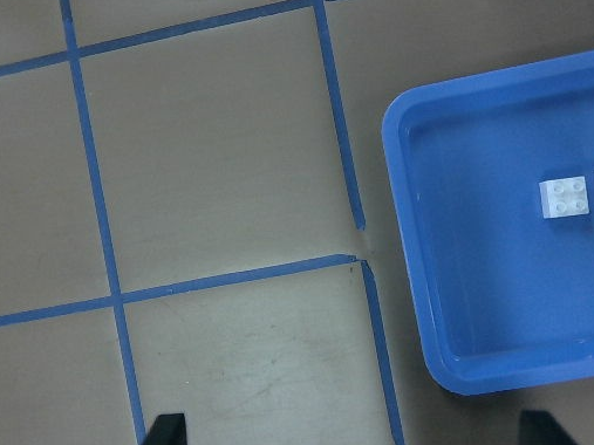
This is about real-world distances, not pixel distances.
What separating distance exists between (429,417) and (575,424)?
0.424 ft

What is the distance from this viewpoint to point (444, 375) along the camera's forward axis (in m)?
0.458

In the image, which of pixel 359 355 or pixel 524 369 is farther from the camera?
pixel 359 355

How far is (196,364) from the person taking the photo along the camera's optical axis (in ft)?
1.706

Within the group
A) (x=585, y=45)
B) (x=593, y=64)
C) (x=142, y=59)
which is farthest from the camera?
(x=142, y=59)

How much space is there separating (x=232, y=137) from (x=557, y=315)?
33.8 cm

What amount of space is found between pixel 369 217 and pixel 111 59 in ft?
0.953

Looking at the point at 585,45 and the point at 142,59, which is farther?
the point at 142,59

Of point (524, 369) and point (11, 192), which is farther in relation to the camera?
point (11, 192)

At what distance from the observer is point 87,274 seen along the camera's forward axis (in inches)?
20.99

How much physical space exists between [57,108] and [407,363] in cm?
41.3

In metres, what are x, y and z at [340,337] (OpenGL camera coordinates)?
(0.040, -0.107, -0.502)

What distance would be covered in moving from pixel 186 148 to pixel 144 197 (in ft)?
0.205

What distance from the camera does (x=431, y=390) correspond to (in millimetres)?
491

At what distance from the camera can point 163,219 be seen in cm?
52.3

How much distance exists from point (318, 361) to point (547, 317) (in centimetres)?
21.1

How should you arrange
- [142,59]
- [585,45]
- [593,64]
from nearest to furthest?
[593,64], [585,45], [142,59]

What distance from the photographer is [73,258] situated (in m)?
0.535

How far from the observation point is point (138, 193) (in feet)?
1.725

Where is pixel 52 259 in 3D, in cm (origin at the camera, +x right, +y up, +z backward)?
(-23.9, -3.6, -53.8)

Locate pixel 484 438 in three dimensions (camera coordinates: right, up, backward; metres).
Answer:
(0.170, -0.196, -0.485)

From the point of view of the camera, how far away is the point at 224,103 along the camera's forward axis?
51.4 centimetres

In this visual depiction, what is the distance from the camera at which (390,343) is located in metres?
0.496
